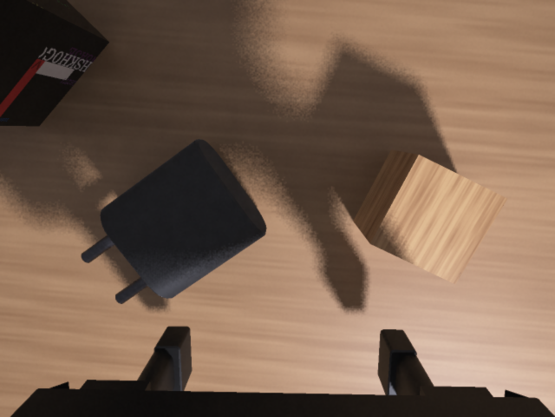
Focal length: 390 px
### What is the distance between the camera and the cube at 427,214? Answer in inches.
5 inches.

### How far into the scene is the point at 272,179, counting from the camera? Answer in inches.
6 inches.

### distance the point at 83,117 and the point at 338,292
Answer in inches.
5 inches.

### Tell me the distance from the viewpoint to the point at 321,36. Answer in inches.
5 inches.

